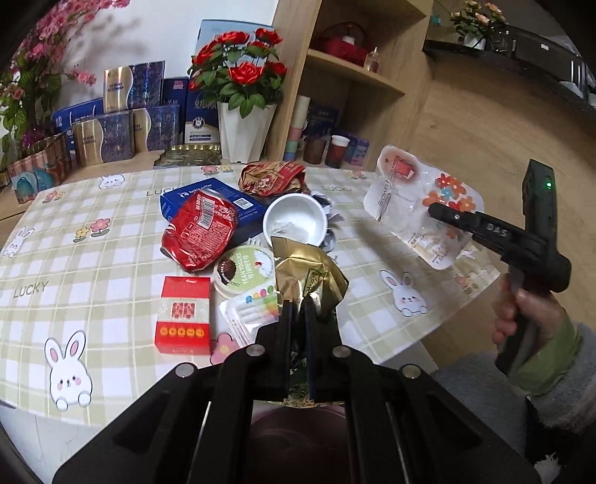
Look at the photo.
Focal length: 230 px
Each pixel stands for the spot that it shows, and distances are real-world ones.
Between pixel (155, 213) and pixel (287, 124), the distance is 17.0 inches.
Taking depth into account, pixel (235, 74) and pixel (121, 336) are 21.4 inches apart.
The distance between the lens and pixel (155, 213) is 13.7 inches.
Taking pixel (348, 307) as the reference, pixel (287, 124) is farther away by 11.5 inches.
